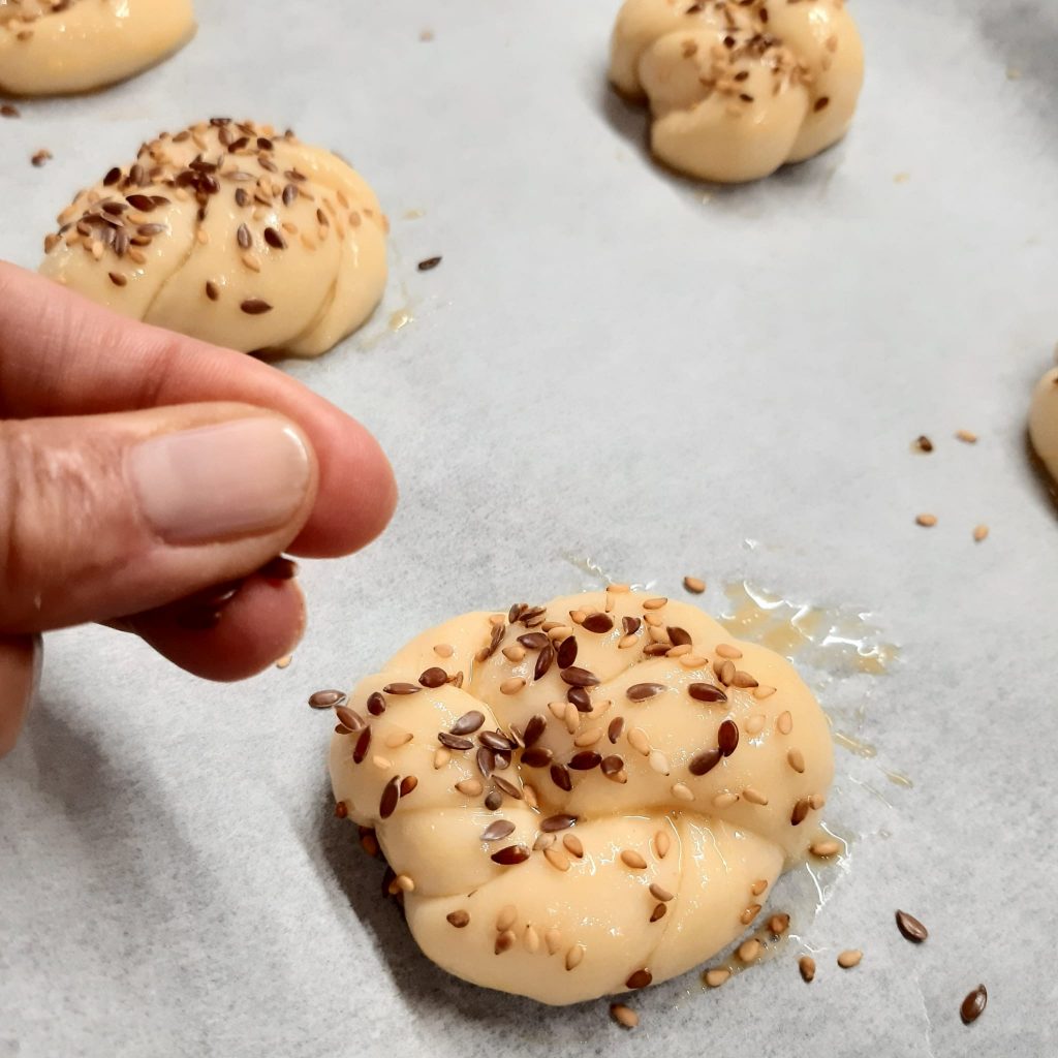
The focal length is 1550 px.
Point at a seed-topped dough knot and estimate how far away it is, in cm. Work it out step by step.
Position in the image: (584, 788)
Endpoints: (339, 801), (830, 776)
Size in the image = √((830 − 339)² + (801 − 776)²) = 492 px
Actual size ≈ 6.0 cm
Distance from the camera = focal length × actual size ÷ size in the image = 1550 × 6.0 ÷ 492 = 18.9 cm
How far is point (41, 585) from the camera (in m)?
0.15
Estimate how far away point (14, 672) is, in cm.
16.5
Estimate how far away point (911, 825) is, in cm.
20.7
